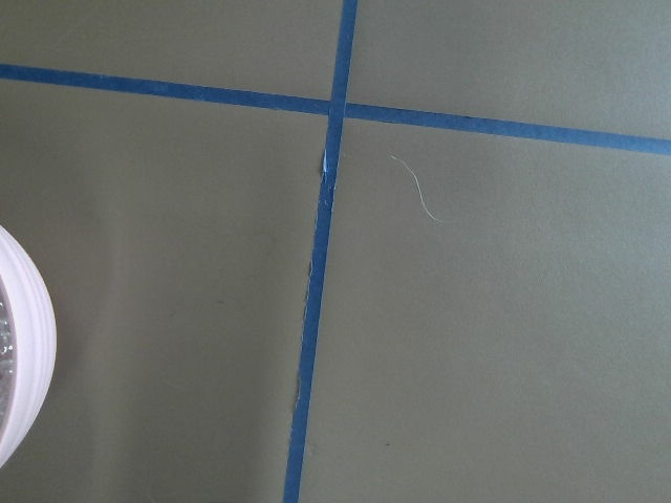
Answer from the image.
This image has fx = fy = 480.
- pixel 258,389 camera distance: 32.2 centimetres
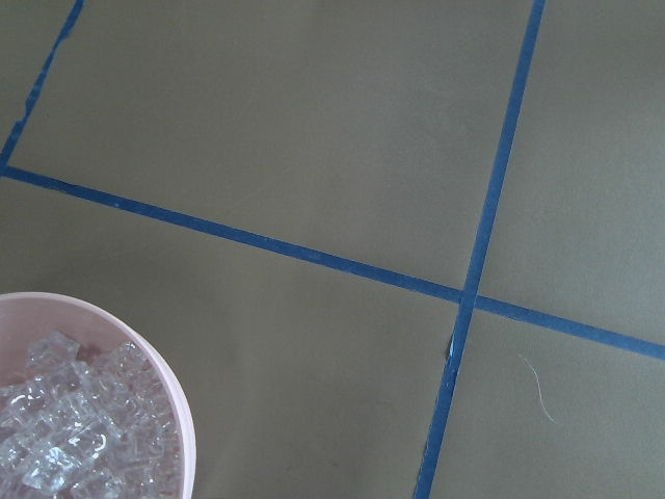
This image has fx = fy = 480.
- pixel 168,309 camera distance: 36.9 centimetres
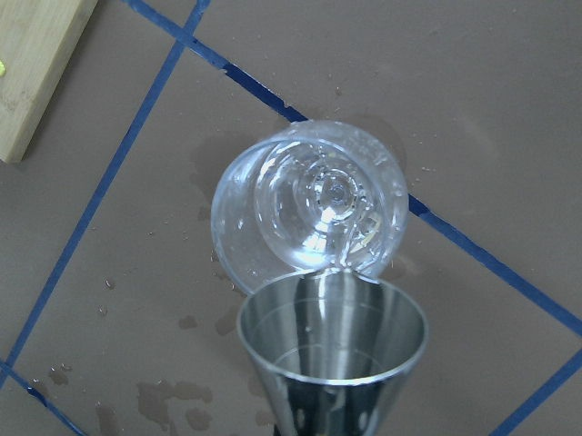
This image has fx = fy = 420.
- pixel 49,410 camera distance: 45.4 centimetres
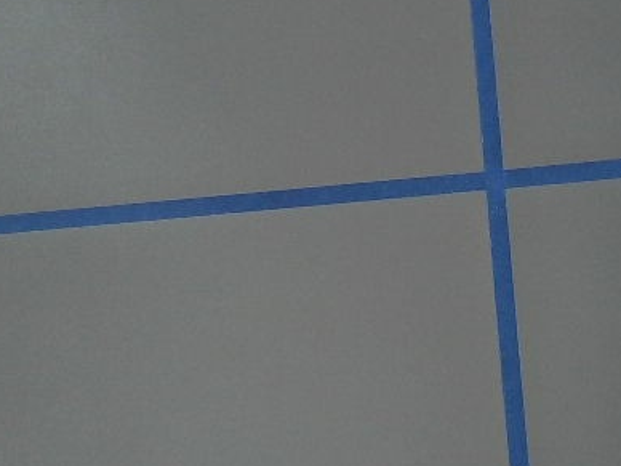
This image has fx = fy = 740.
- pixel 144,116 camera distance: 42.0 centimetres
